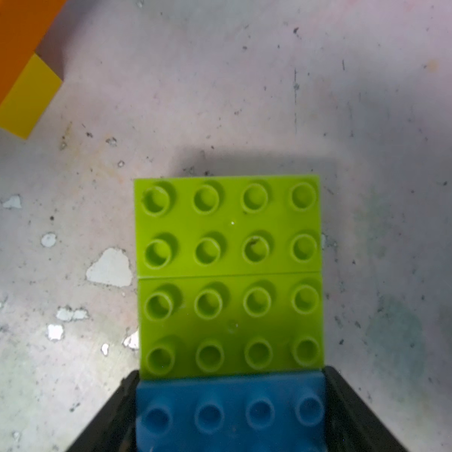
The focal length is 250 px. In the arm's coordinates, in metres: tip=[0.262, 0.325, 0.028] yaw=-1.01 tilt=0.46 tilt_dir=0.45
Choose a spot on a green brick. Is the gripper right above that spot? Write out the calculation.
Green brick: pixel (211, 317)
Going straight down, the gripper lands at: (227, 378)
Gap right in the picture ≈ -0.006 m
Gap up in the picture ≈ 0.028 m
Picture right, in the arm's axes = (cos(yaw), sin(yaw)) = (cos(-1.01), sin(-1.01)) = (0.532, -0.847)
Picture up, in the arm's axes = (-sin(yaw), cos(yaw)) = (0.847, 0.532)
Move = gap right · picture right + gap up · picture up = -0.006 · (0.532, -0.847) + 0.028 · (0.847, 0.532) = (0.021, 0.020) m
Goal = tip + move = (0.262, 0.325) + (0.021, 0.020) = (0.283, 0.345) m
Length of the move = √(0.021² + 0.020²) = 0.029 m
Lined up (within 0.02 m)? 0.029 ≥ 0.02, so no
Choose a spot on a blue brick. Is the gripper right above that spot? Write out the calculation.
Blue brick: pixel (173, 429)
Going straight down, the gripper lands at: (227, 378)
Gap right in the picture ≈ -0.017 m
Gap up in the picture ≈ -0.003 m
Picture right, in the arm's axes = (cos(yaw), sin(yaw)) = (cos(-1.01), sin(-1.01)) = (0.532, -0.847)
Picture up, in the arm's axes = (-sin(yaw), cos(yaw)) = (0.847, 0.532)
Move = gap right · picture right + gap up · picture up = -0.017 · (0.532, -0.847) + (-0.003) · (0.847, 0.532) = (-0.012, 0.013) m
Goal = tip + move = (0.262, 0.325) + (-0.012, 0.013) = (0.250, 0.338) m
Length of the move = √((-0.012)² + 0.013²) = 0.018 m
Lined up (within 0.02 m)? 0.018 < 0.02, so yes
